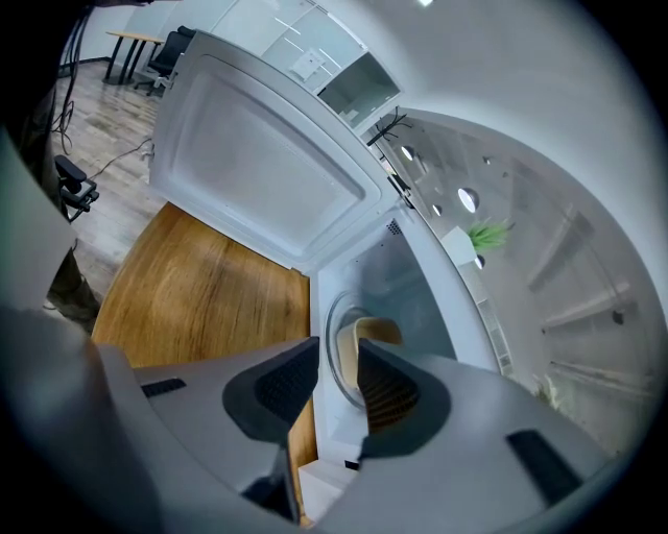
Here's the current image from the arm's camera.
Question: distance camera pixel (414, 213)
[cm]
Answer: ~20.5 cm

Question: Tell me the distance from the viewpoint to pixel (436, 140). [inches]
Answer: ~128.9 in

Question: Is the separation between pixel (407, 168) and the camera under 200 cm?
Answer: No

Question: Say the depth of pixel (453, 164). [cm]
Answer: ~343.4 cm

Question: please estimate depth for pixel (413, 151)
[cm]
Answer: ~384.4 cm

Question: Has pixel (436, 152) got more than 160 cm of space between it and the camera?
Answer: Yes

